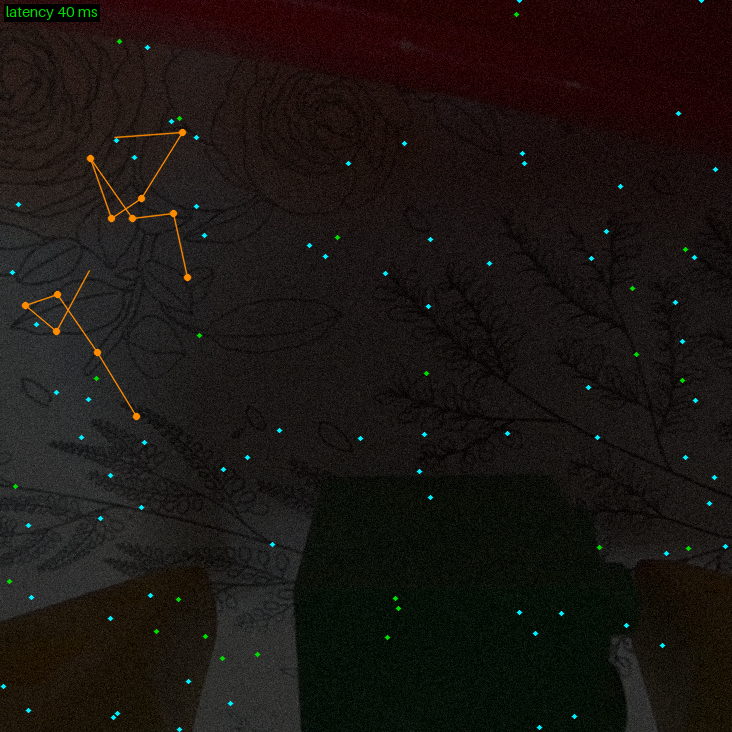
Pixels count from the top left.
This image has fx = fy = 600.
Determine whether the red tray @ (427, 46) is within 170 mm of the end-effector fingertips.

yes

